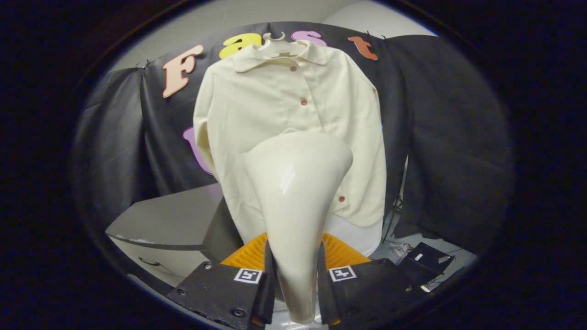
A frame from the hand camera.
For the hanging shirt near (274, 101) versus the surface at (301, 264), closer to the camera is the surface at (301, 264).
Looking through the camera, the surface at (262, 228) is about 31.5cm away.
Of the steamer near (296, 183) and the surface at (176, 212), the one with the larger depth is the surface at (176, 212).
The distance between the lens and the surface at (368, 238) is 39.9cm.
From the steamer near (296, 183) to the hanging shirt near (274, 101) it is 23.4cm.
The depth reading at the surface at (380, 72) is 58.6cm.
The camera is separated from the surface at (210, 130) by 25.1cm.
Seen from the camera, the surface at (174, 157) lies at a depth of 54.5cm.
